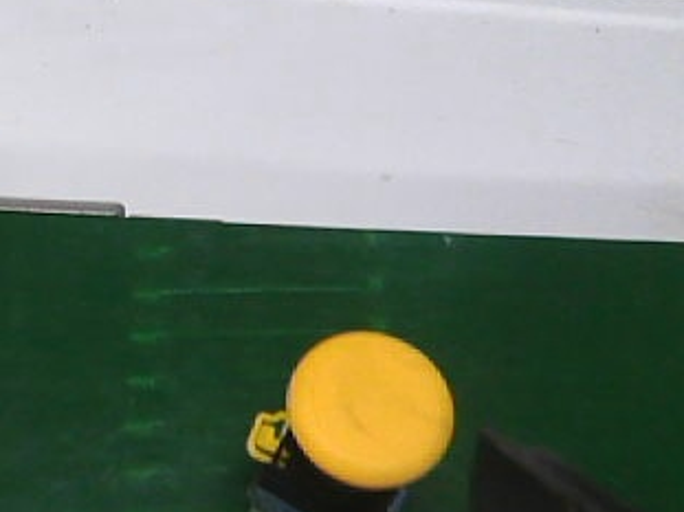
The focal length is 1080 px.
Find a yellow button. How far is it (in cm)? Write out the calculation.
Pixel: (368, 398)
Edges: (289, 410), (454, 410)
Apparent size = 454 - 289 = 165 px
True size ≈ 4.0 cm
Depth = focal length * true size / apparent size = 1080 * 4.0 / 165 = 26.2 cm
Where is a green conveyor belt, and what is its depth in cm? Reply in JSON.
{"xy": [89, 361], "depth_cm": 32.7}
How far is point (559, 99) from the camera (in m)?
0.48
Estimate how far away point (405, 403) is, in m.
0.27
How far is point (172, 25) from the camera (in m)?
0.48
